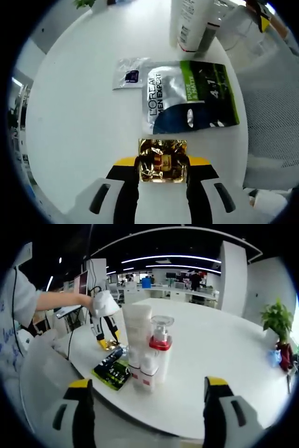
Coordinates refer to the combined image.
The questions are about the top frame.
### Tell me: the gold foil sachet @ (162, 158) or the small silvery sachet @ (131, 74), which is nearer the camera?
gold foil sachet

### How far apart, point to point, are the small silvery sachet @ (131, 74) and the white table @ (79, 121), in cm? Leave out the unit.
12.6

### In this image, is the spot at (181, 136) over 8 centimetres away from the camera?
yes

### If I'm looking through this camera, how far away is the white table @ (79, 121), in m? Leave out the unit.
0.137

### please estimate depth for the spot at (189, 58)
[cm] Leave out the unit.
14.0

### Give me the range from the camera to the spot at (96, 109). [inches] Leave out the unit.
5.5

